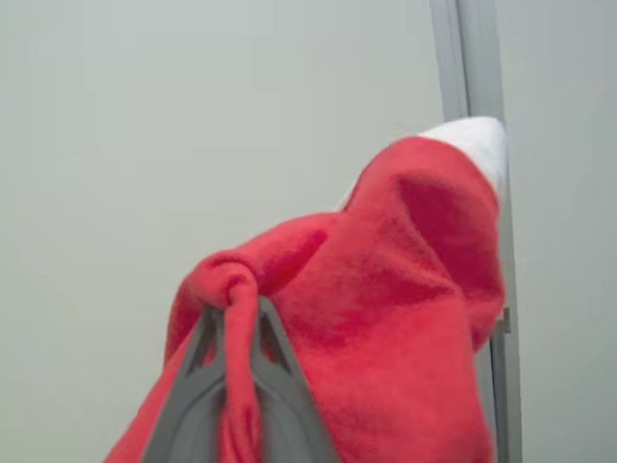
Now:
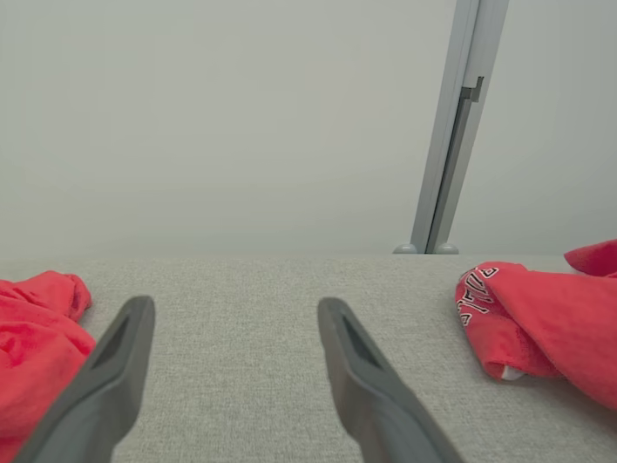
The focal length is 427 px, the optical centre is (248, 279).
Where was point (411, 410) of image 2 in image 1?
on the gripper
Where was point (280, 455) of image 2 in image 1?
out of view
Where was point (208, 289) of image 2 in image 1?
out of view
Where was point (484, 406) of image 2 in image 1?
out of view
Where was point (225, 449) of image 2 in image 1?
out of view
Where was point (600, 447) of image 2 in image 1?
out of view
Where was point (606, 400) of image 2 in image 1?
out of view
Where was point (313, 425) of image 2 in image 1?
out of view
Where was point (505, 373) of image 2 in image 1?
out of view
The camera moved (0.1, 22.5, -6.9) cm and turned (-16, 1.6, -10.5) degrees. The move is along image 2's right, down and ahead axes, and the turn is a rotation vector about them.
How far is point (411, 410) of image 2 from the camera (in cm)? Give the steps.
Same point in image 1: it moves with the camera, so can't triangulate
Estimated depth ~ 7.3 cm
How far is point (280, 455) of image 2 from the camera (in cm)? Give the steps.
Same point in image 1: out of view, so can't triangulate
Estimated depth ~ 21.6 cm
